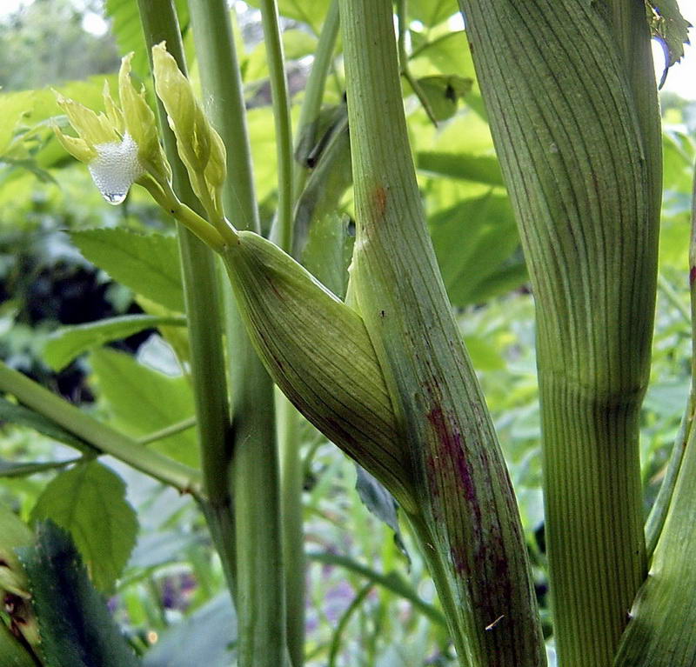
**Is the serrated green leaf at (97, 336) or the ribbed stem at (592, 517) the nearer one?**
the ribbed stem

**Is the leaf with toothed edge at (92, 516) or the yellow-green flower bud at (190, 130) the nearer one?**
the yellow-green flower bud

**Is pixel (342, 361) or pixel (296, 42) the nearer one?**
pixel (342, 361)

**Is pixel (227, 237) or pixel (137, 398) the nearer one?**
pixel (227, 237)

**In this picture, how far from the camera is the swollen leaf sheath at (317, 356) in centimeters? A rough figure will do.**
23 cm

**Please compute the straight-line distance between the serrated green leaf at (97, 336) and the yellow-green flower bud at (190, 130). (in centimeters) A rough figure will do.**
19 cm

